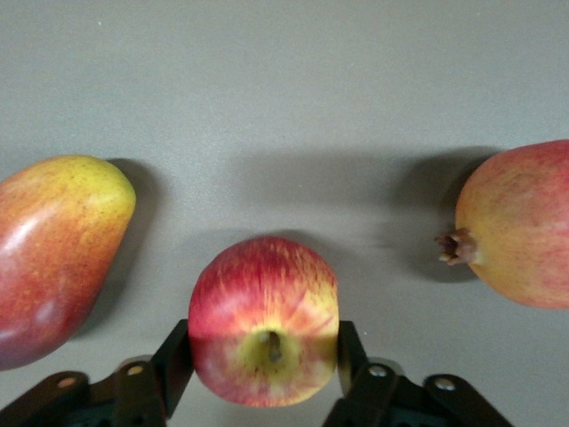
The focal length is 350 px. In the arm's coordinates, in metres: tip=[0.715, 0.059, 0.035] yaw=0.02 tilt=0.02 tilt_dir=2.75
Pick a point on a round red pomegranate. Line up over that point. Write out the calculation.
Round red pomegranate: pixel (520, 226)
Going straight down, the gripper lands at: (265, 347)
Offset right in the image ≈ 0.102 m
Offset up in the image ≈ 0.059 m
Image right, in the arm's axes = (cos(yaw), sin(yaw)) = (cos(0.02), sin(0.02)) = (1.000, 0.020)
Image up, in the arm's axes = (-sin(yaw), cos(yaw)) = (-0.020, 1.000)
Move = offset right × image right + offset up × image up = 0.102 × (1.000, 0.020) + 0.059 × (-0.020, 1.000) = (0.101, 0.061) m
Target = tip + move = (0.715, 0.059) + (0.101, 0.061) = (0.816, 0.120) m
Length of the move = √(0.101² + 0.061²) = 0.118 m
Lined up before moving (within 0.02 m)? 0.118 ≥ 0.02, so no
